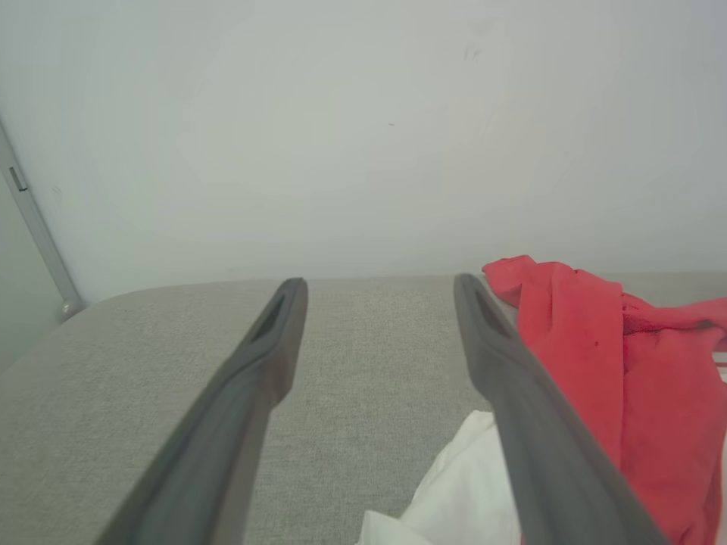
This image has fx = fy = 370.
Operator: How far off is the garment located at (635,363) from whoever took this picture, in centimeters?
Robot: 23.4 cm
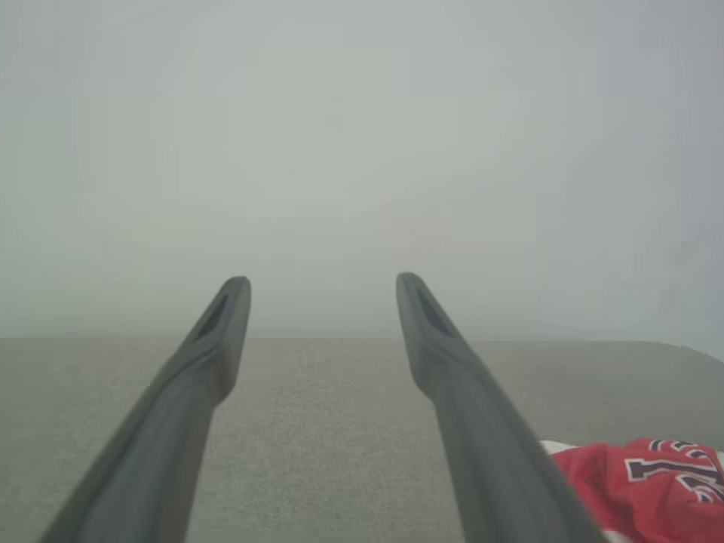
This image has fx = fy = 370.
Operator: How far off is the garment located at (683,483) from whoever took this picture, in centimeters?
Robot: 20.4 cm
